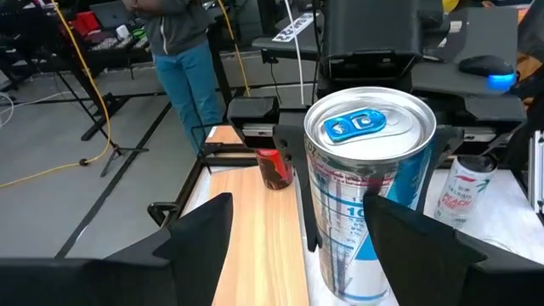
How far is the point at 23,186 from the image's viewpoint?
7.205 feet

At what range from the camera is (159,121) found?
257.1 centimetres

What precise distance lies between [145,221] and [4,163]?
182.6cm

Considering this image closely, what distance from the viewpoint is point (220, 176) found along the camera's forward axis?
2.124ft

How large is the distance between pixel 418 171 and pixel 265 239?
17.01 inches

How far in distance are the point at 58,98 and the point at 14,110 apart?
0.536m

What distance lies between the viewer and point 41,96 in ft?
11.135

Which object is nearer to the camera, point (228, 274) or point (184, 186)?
point (228, 274)

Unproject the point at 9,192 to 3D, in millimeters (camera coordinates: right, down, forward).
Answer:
(-2106, 288, 2171)

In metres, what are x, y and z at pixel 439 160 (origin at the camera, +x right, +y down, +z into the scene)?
(0.097, 0.002, 0.161)

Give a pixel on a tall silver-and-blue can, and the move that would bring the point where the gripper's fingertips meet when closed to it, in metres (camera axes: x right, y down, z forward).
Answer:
[365, 178], offset (0.026, -0.011, -0.002)

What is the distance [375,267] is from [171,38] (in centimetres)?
167.2

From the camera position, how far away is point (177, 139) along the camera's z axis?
2317 millimetres

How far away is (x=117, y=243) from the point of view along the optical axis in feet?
5.414

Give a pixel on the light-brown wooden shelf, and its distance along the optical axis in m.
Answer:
[264,229], 0.525 m

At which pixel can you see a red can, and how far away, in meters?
(274, 167), 0.532 meters

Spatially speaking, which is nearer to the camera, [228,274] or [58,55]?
[228,274]

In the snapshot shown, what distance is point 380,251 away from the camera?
0.317 feet

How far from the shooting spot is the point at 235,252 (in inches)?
19.70

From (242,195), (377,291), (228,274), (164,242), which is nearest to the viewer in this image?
(164,242)
